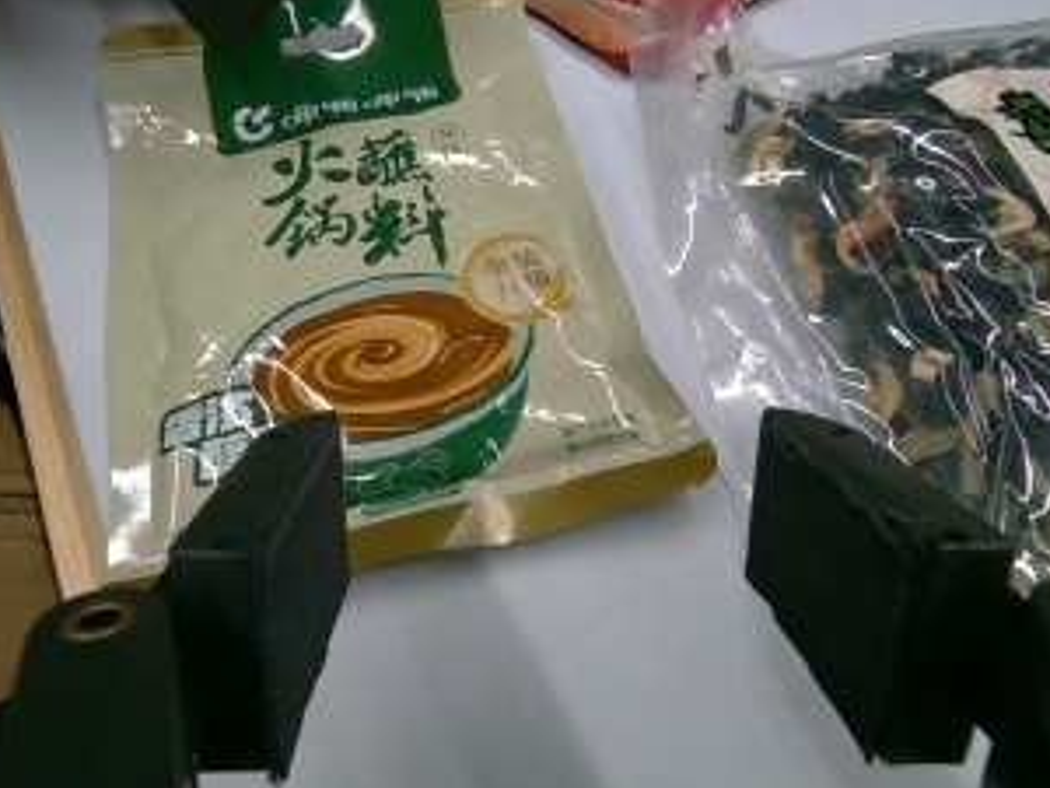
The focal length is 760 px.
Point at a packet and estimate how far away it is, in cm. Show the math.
Pixel: (365, 267)
Edge pixels: (115, 290), (615, 263)
Span in pixels = √((615 − 115)² + (290 − 263)²) = 501 px
Physical span ≈ 13.0 cm
Distance from the camera = focal length × physical span / span in pixels = 760 × 13.0 / 501 = 19.7 cm
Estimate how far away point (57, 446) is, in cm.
17.9
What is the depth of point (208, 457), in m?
0.171
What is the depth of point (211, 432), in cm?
17.4
